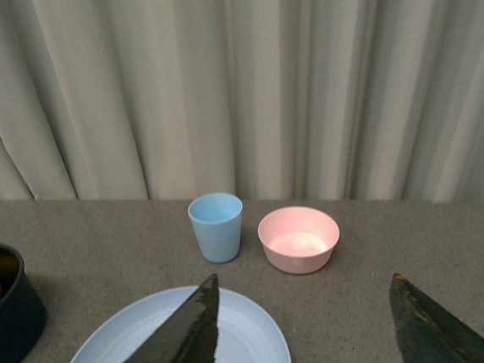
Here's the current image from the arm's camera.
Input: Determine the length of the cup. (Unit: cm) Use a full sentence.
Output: The span of the cup along its longest direction is 10.5cm.
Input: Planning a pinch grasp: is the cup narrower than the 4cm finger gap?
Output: No.
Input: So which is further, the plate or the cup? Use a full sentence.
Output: Looking at the plate and the cup, the one further back is the cup.
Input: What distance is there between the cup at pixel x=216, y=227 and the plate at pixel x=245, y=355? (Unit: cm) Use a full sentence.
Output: The straight-line distance between the cup and the plate is 16.9cm.
